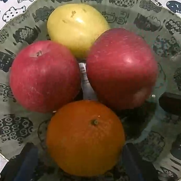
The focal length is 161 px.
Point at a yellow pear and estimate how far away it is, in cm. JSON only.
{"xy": [76, 29], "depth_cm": 14.8}
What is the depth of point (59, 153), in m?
0.113
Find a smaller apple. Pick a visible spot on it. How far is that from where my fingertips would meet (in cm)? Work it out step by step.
Where the fingertips would meet: at (78, 145), depth ≈ 13.1 cm
Smaller apple: at (44, 76), depth ≈ 12.6 cm
Forward = object depth - fingertip depth = 12.6 - 13.1 = -0.5 cm
Right of the fingertips ≈ -2.8 cm
Down from the fingertips ≈ -5.7 cm
Total distance = √(forward² + right² + down²) = √((-0.5)² + (-2.8)² + (-5.7)²) = 6.4 cm
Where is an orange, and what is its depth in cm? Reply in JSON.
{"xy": [85, 136], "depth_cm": 11.0}
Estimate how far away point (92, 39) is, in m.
0.150
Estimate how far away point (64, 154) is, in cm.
11.1
